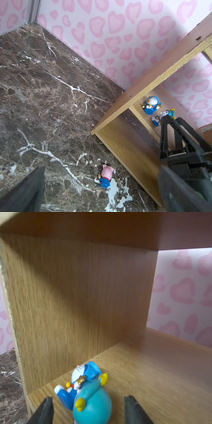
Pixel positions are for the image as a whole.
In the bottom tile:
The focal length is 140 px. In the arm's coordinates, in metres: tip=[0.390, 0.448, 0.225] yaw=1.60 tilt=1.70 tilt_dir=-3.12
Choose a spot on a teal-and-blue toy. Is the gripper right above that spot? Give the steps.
Teal-and-blue toy: pixel (92, 411)
Going straight down, the gripper lands at: (89, 413)
Error right in the image ~ 0.002 m
Error up in the image ~ 0.001 m
Image right, in the arm's axes = (cos(yaw), sin(yaw)) = (cos(1.60), sin(1.60)) = (-0.029, 1.000)
Image up, in the arm's axes = (-sin(yaw), cos(yaw)) = (-1.000, -0.029)
Move = error right * image right + error up * image up = 0.002 * (-0.029, 1.000) + 0.001 * (-1.000, -0.029) = (-0.001, 0.002) m
New position = tip + move = (0.390, 0.448) + (-0.001, 0.002) = (0.389, 0.450) m
Distance to move = sqrt((-0.001)**2 + 0.002**2) = 0.002 m
Lined up (within 0.02 m)? 0.002 < 0.02, so yes
